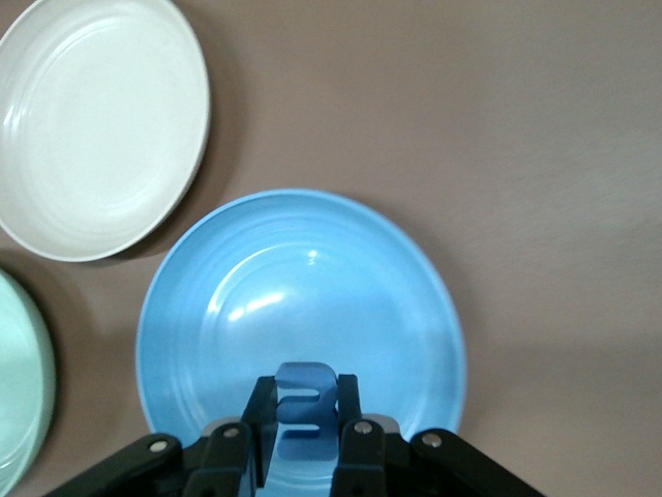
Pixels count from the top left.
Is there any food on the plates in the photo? No, there is no food on any of the plates.
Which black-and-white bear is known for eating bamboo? The giant panda
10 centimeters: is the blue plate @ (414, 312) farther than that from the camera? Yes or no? yes
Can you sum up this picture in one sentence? A black gripper holds a small curvy blue piece over a blue plate, with a white plate and a pale green plate nearby on a brownish surface.
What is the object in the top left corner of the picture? It is a white plate.
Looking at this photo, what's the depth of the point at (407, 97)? 25 centimeters
